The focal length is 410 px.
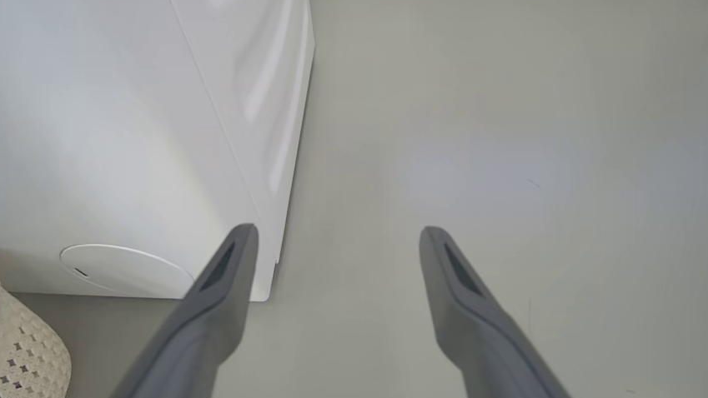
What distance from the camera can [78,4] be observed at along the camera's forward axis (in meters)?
0.13

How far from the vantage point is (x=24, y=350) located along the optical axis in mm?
281

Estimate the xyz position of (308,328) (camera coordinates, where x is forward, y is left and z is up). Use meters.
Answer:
(0.353, 0.039, -0.110)

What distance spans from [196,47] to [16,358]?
0.26 meters

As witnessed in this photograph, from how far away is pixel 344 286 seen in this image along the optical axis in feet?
1.23

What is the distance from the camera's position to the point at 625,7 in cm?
59.1

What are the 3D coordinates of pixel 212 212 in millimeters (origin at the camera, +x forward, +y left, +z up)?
(234, 82, -8)

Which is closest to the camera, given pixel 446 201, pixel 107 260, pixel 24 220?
pixel 24 220

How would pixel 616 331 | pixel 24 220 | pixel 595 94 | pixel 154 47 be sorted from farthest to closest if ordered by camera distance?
pixel 595 94 → pixel 616 331 → pixel 24 220 → pixel 154 47

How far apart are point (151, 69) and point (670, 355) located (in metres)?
0.40

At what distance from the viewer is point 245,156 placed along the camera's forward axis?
279 mm

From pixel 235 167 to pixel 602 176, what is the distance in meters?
0.37

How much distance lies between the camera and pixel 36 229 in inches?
10.01

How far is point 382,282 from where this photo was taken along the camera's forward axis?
373 mm

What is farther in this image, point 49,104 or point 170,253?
point 170,253

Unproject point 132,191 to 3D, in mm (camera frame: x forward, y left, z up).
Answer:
(214, 120, 4)

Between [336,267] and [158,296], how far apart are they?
0.514 feet

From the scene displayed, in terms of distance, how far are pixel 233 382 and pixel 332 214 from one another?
176 millimetres

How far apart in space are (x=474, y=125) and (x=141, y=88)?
0.39m

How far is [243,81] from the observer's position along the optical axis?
272mm

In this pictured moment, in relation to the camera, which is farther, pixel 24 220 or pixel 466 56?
pixel 466 56

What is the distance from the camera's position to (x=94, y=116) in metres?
0.17

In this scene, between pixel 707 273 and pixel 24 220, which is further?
pixel 707 273
